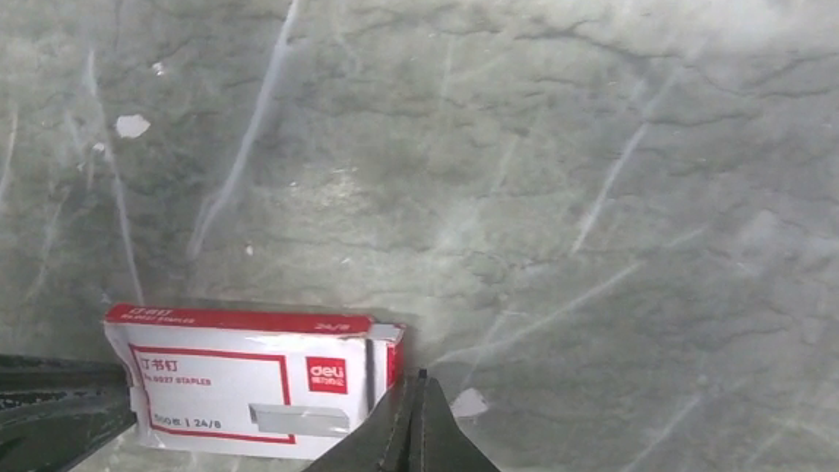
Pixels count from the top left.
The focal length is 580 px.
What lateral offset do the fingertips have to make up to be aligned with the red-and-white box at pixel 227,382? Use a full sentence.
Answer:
The off-center distance of the red-and-white box at pixel 227,382 from the gripper centerline is 48 millimeters to the left.
